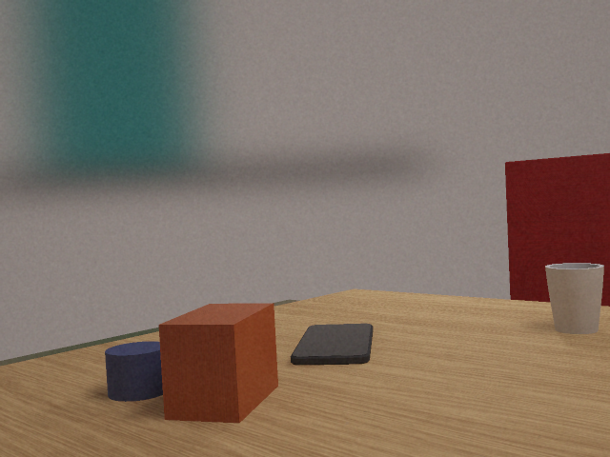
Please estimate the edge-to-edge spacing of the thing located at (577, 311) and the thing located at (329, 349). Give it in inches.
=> 8 in.
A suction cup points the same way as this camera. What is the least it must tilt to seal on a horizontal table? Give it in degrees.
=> 88 degrees.
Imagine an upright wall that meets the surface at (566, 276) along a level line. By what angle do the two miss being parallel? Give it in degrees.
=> 5 degrees.
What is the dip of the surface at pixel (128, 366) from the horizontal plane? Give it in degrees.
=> 90 degrees.
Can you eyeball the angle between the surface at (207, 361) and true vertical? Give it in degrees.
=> 0 degrees.
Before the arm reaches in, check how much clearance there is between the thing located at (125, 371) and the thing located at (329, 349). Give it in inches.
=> 5 in.
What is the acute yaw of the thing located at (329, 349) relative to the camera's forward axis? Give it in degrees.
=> 8 degrees.
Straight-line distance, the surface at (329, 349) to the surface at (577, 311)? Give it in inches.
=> 10 in.
